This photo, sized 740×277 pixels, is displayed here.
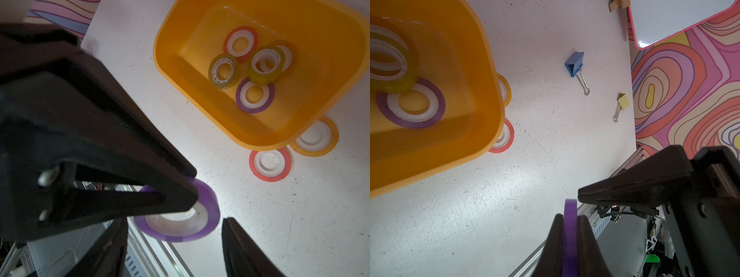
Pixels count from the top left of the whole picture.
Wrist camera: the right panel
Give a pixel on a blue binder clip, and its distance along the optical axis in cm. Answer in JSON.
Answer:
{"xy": [574, 63], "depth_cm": 33.6}

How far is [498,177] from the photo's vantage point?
26.1 centimetres

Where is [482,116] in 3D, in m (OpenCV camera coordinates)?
(-0.098, -0.028, 0.224)

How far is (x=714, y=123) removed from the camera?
48.8 cm

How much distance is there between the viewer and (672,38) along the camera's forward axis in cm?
51.1

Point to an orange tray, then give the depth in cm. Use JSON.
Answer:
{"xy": [490, 71], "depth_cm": 18.3}

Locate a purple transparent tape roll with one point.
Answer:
(569,240)

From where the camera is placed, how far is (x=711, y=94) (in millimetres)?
474

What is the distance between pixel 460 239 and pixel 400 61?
213mm

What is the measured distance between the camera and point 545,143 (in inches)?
12.55

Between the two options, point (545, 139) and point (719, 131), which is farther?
point (719, 131)

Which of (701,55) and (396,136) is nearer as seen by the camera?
(396,136)

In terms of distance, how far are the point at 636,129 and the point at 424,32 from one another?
0.73 m

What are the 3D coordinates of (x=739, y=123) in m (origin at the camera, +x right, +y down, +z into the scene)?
(0.593, -0.047, 0.445)

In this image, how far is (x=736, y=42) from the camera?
40.7 cm

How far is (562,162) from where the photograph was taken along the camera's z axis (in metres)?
0.35

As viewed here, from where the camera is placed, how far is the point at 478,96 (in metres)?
0.22

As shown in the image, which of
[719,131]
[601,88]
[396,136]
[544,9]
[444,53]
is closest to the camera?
[396,136]

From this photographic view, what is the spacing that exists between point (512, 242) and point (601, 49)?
19.19 inches

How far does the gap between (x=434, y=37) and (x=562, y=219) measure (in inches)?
9.54
